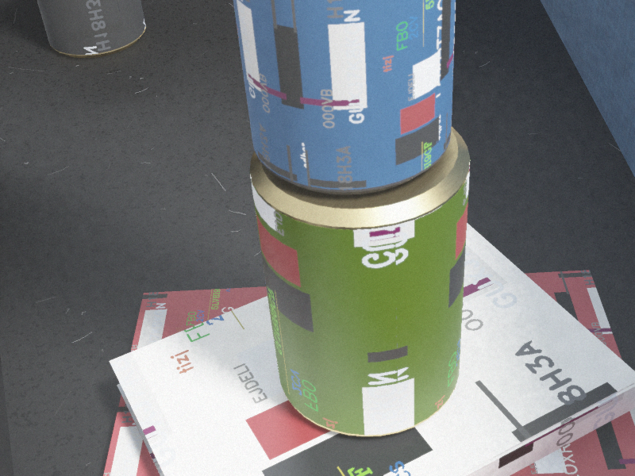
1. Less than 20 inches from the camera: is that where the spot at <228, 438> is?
Yes.
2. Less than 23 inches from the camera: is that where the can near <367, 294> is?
Yes.
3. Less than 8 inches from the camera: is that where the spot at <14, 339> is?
No.
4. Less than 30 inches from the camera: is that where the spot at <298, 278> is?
Yes.
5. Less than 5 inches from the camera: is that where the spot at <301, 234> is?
No.
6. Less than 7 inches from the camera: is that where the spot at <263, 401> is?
No.
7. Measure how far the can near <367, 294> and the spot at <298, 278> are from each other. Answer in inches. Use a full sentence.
The real-world distance between the can near <367, 294> and the spot at <298, 278> is approximately 0.9 inches.
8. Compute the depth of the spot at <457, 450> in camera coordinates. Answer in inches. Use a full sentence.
As far as I can tell, the spot at <457, 450> is 13.0 inches from the camera.
